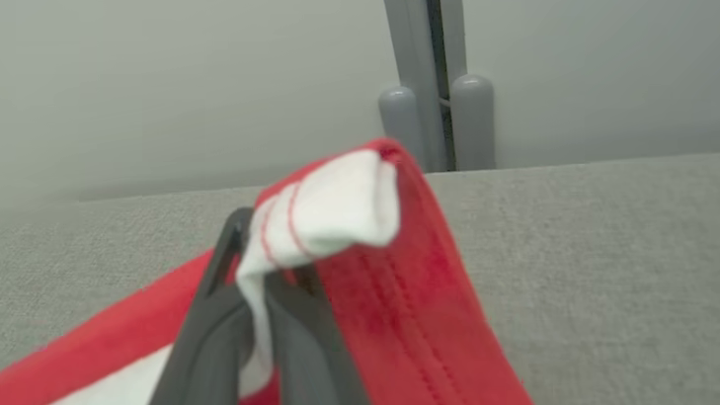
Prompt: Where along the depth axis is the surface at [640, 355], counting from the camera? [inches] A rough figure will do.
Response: About 7in

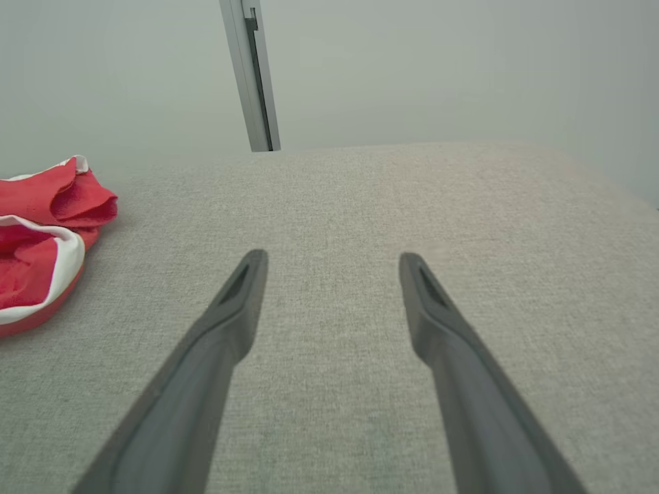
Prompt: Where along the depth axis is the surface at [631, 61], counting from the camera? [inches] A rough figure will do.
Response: About 23in

